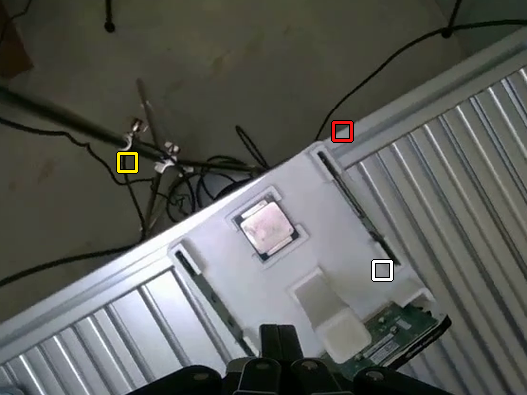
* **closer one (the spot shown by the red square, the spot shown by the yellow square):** spot shown by the red square
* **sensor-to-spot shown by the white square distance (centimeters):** 38.6
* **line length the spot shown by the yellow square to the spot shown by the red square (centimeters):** 99.0
